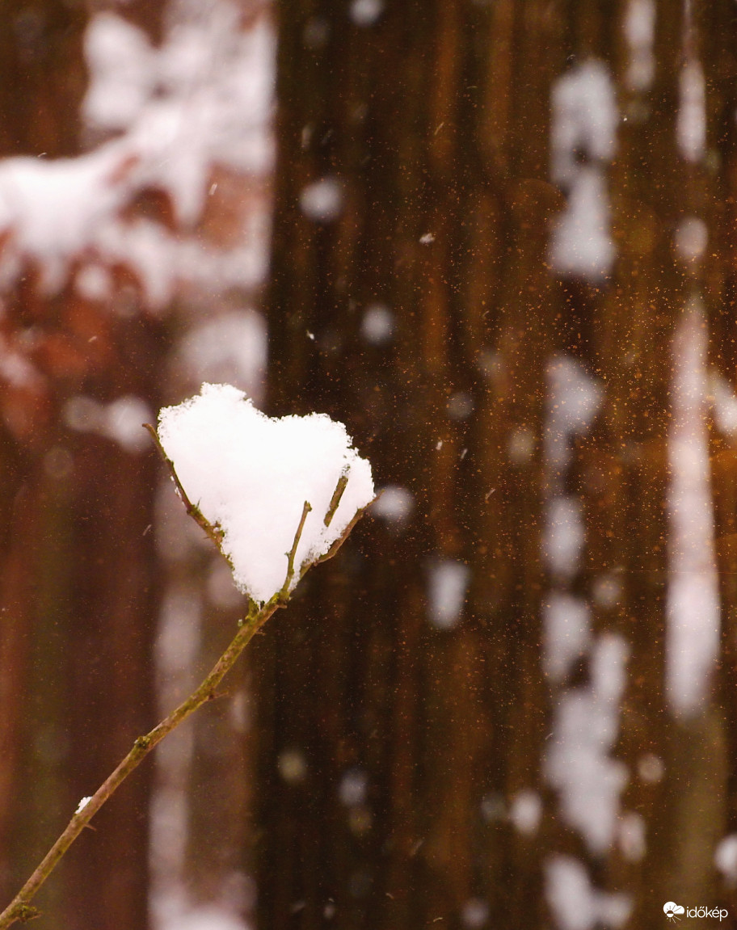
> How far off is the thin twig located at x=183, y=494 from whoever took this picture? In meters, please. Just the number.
0.194
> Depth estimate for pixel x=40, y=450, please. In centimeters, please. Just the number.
29.7
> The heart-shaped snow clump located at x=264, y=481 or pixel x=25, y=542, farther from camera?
pixel x=25, y=542
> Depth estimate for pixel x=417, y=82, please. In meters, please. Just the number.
0.298
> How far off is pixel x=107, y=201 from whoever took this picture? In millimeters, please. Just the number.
301
